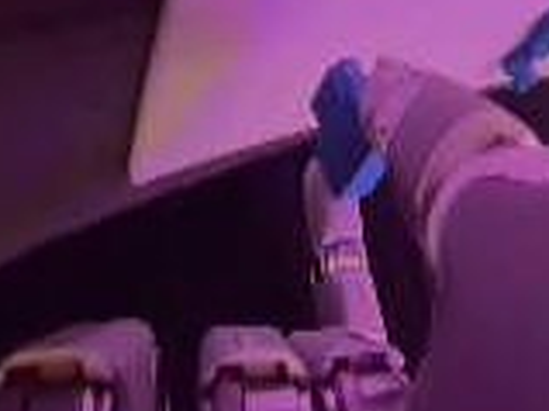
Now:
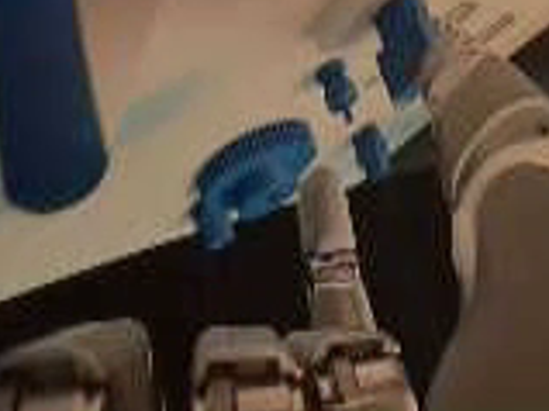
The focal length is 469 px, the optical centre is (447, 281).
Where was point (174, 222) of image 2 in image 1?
[489, 64]
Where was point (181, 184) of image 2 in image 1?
[527, 21]
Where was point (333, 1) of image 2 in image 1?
out of view
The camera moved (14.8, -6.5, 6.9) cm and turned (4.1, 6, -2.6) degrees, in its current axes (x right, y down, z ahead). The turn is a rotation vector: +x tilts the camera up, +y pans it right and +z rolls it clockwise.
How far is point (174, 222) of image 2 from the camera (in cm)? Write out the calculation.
Match in image 1: (489, 64)
Lens distortion: too large to triangulate
Depth ≈ 22.7 cm
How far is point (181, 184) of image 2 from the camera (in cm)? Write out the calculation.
Match in image 1: (527, 21)
Lens distortion: too large to triangulate
Depth ≈ 19.6 cm
